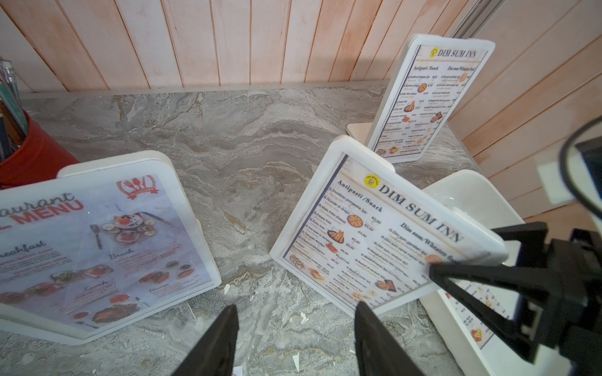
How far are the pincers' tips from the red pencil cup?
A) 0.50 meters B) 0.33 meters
B) 0.33 meters
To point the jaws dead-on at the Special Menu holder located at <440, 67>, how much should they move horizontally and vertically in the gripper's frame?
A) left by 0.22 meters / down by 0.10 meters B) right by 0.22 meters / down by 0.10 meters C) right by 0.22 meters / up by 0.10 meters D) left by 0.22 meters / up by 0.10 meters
C) right by 0.22 meters / up by 0.10 meters
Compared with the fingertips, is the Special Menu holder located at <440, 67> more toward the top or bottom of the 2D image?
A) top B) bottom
A) top
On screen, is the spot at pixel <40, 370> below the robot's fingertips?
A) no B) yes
B) yes
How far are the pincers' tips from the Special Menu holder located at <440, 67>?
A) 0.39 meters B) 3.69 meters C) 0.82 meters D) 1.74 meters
A) 0.39 meters
